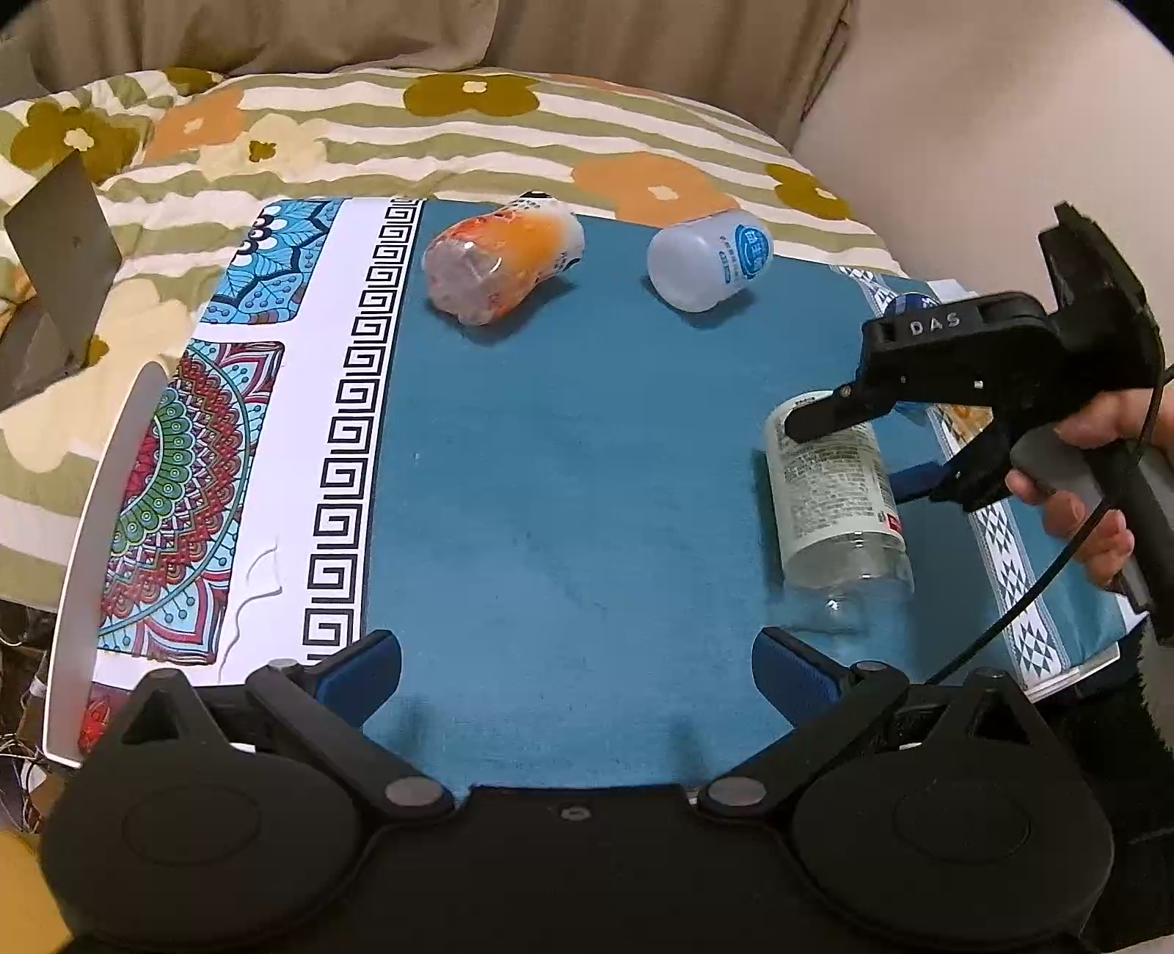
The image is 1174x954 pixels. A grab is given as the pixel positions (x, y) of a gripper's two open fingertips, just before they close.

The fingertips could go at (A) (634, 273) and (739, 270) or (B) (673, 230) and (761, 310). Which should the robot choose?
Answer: B

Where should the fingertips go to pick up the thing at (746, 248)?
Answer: [[648, 234], [735, 313]]

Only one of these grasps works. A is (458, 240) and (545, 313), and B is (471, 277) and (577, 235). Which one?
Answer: A

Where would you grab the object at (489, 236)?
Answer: [[414, 261], [547, 299]]

